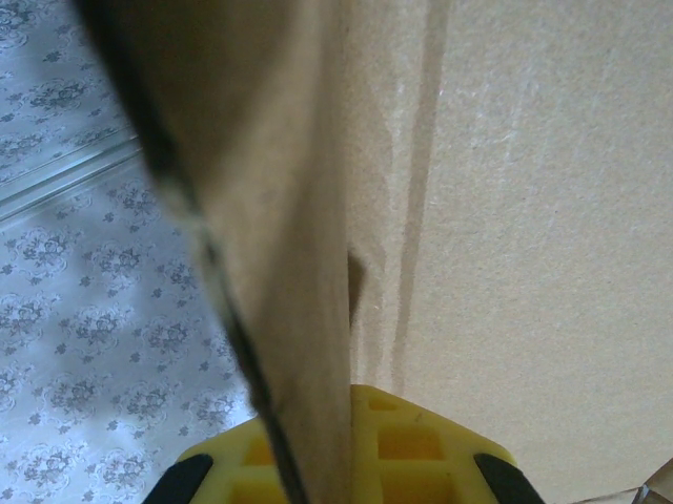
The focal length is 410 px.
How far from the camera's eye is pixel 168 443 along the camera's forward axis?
0.531 metres

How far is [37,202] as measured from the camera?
1.639 ft

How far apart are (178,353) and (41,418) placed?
0.563 ft

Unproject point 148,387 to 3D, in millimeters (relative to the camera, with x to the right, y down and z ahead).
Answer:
(-246, 176, 530)

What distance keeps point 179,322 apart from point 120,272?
0.327ft

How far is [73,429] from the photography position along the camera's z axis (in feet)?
1.653

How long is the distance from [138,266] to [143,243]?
0.102 ft

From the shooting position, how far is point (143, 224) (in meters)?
0.542

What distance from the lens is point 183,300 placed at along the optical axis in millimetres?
549

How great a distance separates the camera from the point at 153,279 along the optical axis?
540mm

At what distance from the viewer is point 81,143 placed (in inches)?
19.13

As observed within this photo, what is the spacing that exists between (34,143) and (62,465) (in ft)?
1.261

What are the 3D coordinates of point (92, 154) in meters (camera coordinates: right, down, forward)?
(-0.305, -0.121, 0.505)

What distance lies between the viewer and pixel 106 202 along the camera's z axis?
0.531 m

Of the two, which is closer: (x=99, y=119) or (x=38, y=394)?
(x=99, y=119)

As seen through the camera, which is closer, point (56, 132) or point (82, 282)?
point (56, 132)
